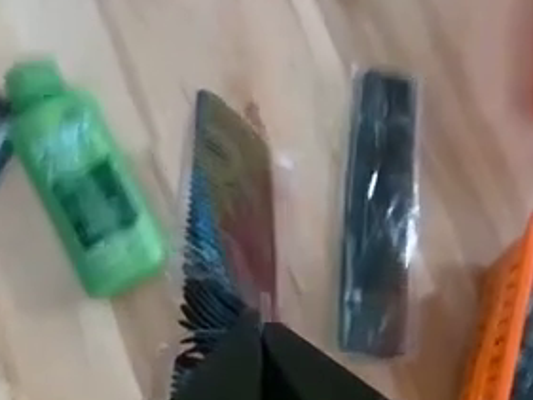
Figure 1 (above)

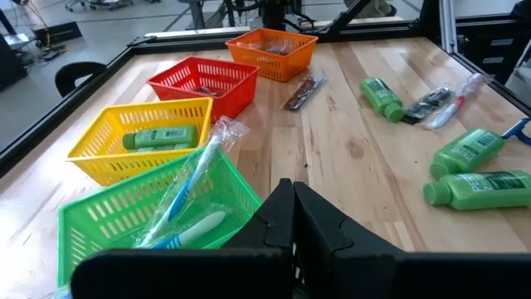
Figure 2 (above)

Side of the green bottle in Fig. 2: right.
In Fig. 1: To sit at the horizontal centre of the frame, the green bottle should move right.
